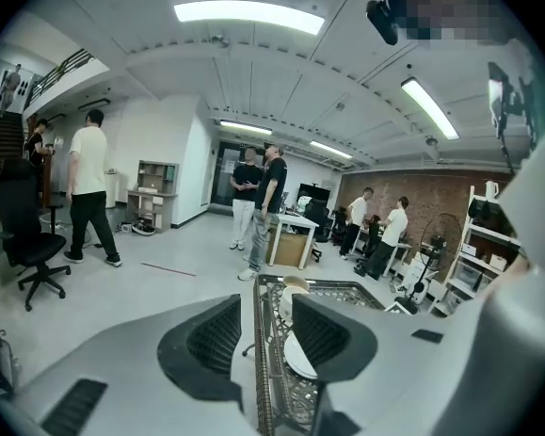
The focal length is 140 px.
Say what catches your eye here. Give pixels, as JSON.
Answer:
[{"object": "plate", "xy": [296, 358]}]

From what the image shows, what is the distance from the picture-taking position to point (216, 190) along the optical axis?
5246 mm

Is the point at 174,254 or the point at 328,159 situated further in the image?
the point at 328,159

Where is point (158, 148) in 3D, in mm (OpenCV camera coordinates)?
(-2285, -1456, 2253)

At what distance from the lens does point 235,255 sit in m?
2.177

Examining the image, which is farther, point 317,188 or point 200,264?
point 317,188

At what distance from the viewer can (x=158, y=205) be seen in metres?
2.141

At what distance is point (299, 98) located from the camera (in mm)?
2207

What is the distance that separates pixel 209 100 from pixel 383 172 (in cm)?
499.3

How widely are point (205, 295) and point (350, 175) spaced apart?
581.3 cm

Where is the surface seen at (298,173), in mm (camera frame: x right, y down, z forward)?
(995, -1668, 5231)

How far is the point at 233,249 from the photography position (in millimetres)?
2395

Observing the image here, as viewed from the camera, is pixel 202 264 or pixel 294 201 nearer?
pixel 202 264

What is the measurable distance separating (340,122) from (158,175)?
154.46 inches

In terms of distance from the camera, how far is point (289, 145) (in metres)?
4.697

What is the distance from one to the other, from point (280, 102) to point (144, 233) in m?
3.542

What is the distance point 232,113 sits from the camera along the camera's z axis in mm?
3069

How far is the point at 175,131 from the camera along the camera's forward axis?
7.463ft
